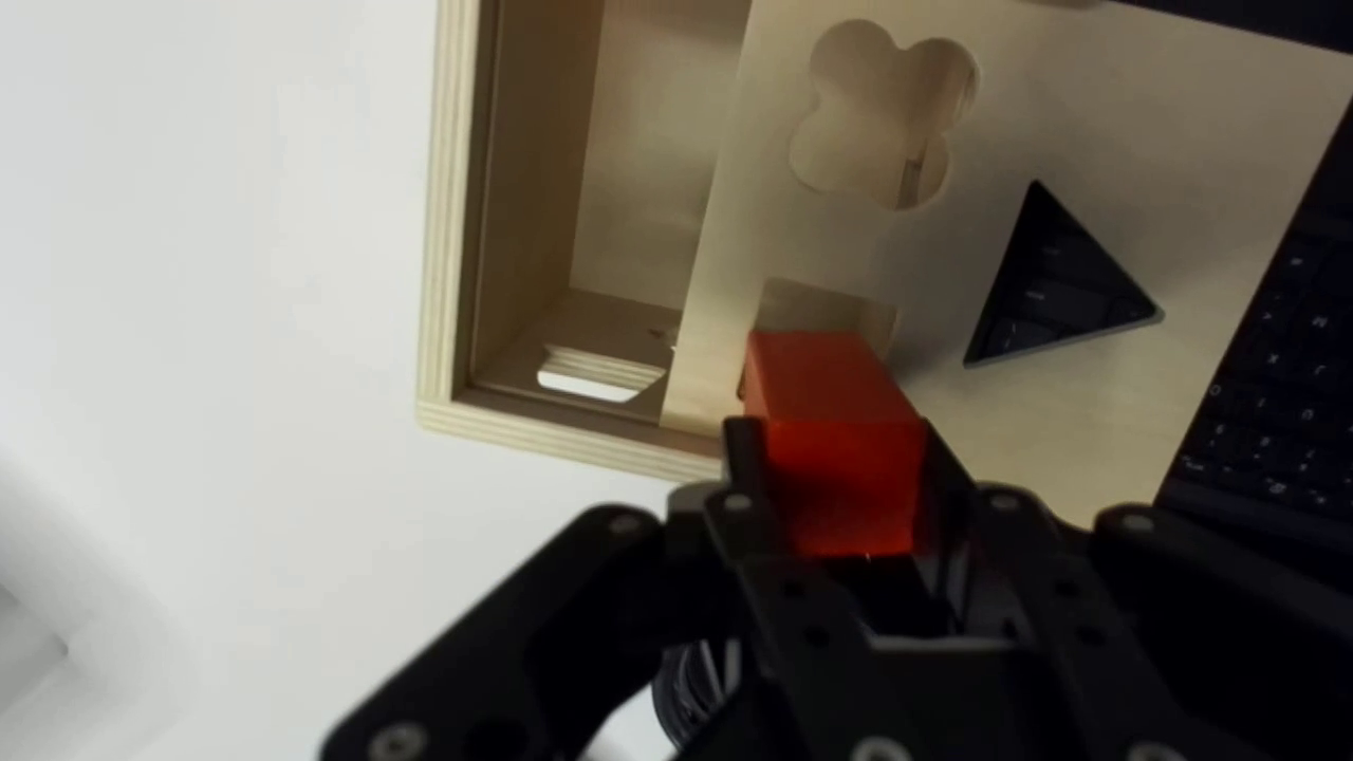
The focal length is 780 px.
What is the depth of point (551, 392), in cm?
23.2
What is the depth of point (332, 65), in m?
0.313
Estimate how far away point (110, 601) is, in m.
0.430
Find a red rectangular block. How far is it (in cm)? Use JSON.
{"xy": [840, 465], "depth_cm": 15.0}
